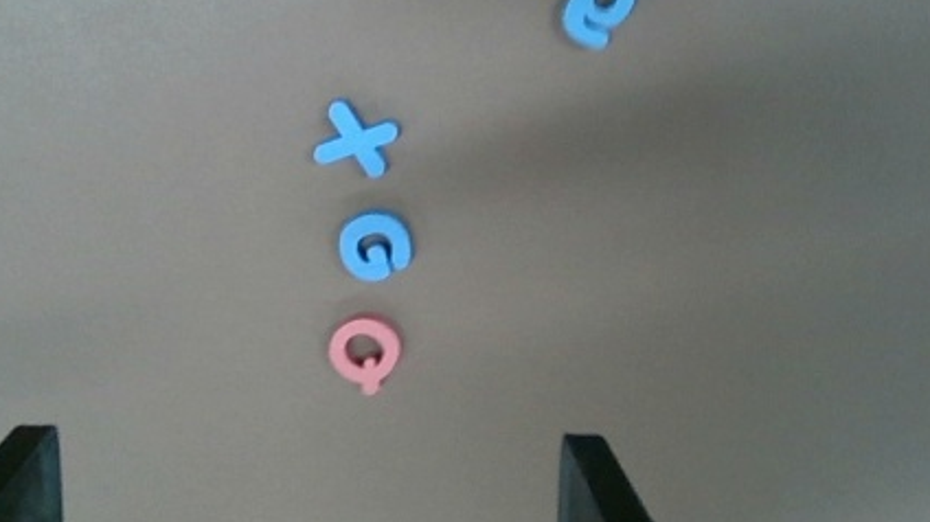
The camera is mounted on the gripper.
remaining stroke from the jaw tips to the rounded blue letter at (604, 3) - 20.6 centimeters
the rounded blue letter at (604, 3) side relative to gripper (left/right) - Right
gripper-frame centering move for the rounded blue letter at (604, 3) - 11.2 centimeters to the right; 10.9 centimeters up
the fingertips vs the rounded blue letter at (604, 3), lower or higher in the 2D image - Lower
